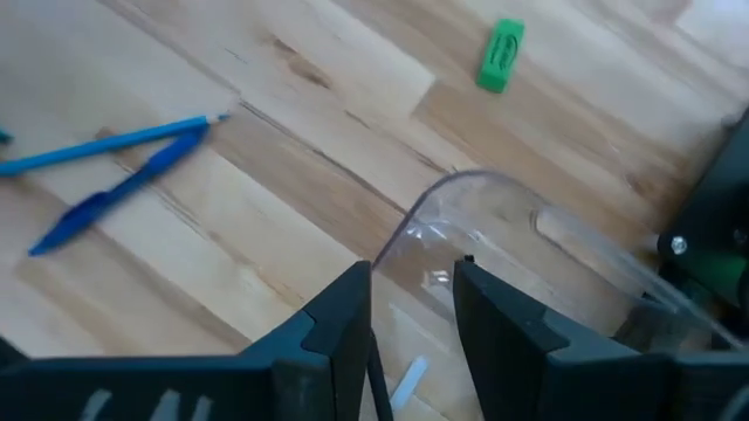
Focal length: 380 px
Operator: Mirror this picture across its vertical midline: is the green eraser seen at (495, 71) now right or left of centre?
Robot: Left.
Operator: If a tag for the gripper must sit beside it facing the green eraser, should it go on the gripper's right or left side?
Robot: Right.
